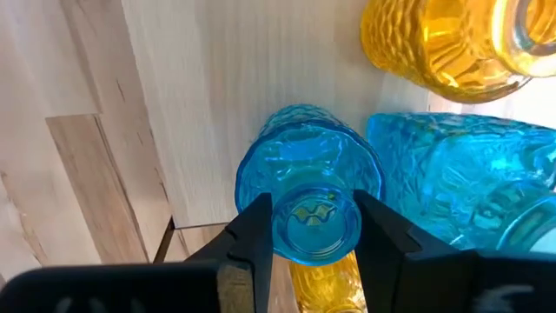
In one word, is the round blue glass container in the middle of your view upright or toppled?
Upright
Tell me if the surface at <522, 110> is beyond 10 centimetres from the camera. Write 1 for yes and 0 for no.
1
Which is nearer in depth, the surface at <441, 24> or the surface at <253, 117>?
The surface at <441, 24>.
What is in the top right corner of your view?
An amber glass container
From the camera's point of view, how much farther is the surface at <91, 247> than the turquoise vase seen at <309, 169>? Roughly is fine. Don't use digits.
Sixteen centimetres.
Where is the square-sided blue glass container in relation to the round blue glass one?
It is right next to the round one, on its right side.
